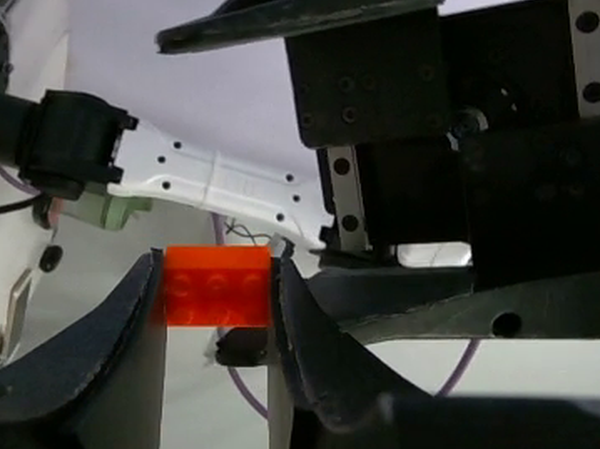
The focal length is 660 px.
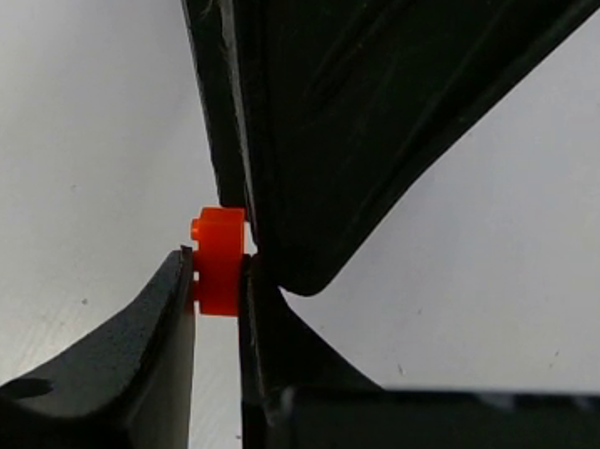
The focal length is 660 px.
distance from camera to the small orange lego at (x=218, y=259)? 143mm
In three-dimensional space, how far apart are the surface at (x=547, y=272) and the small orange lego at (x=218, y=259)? 304mm
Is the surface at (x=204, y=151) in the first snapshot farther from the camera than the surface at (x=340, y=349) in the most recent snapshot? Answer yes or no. Yes
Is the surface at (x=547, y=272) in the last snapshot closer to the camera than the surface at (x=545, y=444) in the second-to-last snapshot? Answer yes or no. No
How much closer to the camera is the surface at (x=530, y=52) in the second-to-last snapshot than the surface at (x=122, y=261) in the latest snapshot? 155mm
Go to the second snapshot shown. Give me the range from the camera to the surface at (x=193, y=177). 372mm
